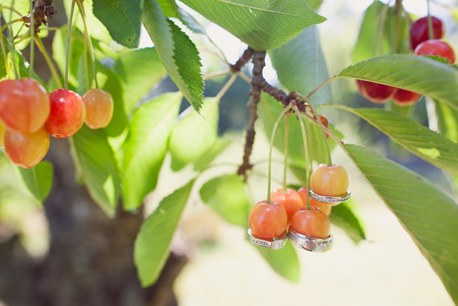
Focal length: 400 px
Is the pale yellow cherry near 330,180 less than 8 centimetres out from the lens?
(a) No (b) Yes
a
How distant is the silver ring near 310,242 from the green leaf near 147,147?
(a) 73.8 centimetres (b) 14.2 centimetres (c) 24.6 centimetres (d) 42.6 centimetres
b
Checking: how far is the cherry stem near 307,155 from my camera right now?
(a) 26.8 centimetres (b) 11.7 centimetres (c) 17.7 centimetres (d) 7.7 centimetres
c
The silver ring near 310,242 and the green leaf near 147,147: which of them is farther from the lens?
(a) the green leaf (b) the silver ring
a
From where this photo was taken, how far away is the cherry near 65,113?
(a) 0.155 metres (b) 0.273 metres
a
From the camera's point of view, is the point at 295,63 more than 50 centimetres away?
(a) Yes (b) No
b
